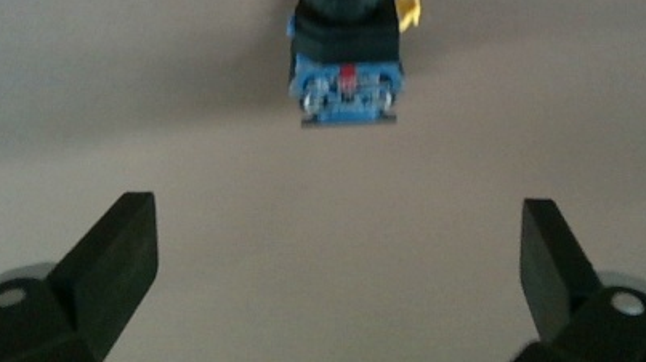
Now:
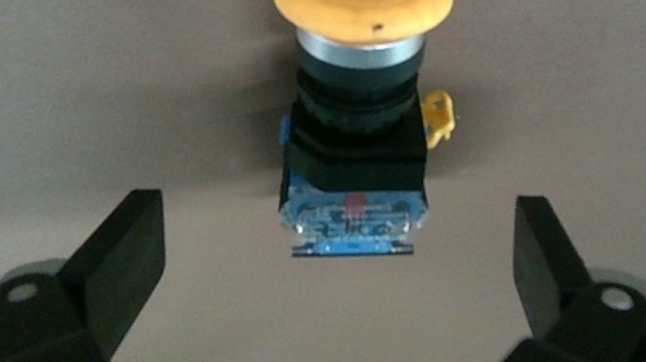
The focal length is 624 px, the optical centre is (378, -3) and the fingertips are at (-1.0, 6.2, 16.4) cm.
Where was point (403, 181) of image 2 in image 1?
[383, 54]
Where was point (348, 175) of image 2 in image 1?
[340, 49]
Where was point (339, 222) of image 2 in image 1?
[336, 93]
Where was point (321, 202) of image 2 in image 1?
[321, 75]
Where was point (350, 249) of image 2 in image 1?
[346, 118]
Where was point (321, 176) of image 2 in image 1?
[319, 53]
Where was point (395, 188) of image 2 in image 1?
[377, 59]
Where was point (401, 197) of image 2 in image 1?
[383, 69]
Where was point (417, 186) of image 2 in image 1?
[394, 58]
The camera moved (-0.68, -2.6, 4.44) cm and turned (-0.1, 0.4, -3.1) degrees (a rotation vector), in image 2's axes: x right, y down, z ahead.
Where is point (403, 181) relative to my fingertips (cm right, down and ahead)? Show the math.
In image 1: (383, 54)
Lens distortion: small
Without the rotation = (383, 54) rotated by (0.1, -0.4, 3.1) degrees = (376, 53)
Shift in y = 53 - 181 = -128 px
Pixels from centre = 53 - (-3) = 56 px
Depth = (focal length * move down - pixels from centre * move ahead) / shift = (624 * (-2.6) - 56 * 4.44) / (-128) = (-1622.4 - 248.64) / (-128) = -1871.04 / (-128) = 14.6 cm
Right of the camera = (x - centre x) * depth / focal length = (403 - 378) * 14.6 / 624 = 0.6 cm
Down from the camera = (y - centre y) * depth / focal length = (181 - (-3)) * 14.6 / 624 = 4.3 cm
Offset = (right, down, depth) - fingertips = (0.6, 4.3, 14.6) - (-1.0, 6.2, 16.4) = (1.6, -1.9, -1.8) cm
Between the fingers? no
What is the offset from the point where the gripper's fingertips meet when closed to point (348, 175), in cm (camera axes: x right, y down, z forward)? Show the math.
In image 1: (340, 49)
Lens distortion: small
Without the rotation = (340, 49) rotated by (0.1, -0.4, 3.1) degrees = (333, 46)
Shift in y = 46 - 175 = -129 px
Pixels from centre = 46 - (-3) = 49 px
Depth = (focal length * move down - pixels from centre * move ahead) / shift = (624 * (-2.6) - 49 * 4.44) / (-129) = (-1622.4 - 217.56) / (-129) = -1839.96 / (-129) = 14.3 cm
Right of the camera = (x - centre x) * depth / focal length = (348 - 378) * 14.3 / 624 = -0.7 cm
Down from the camera = (y - centre y) * depth / focal length = (175 - (-3)) * 14.3 / 624 = 4.1 cm
Offset = (right, down, depth) - fingertips = (-0.7, 4.1, 14.3) - (-1.0, 6.2, 16.4) = (0.3, -2.1, -2.1) cm
Between the fingers? no
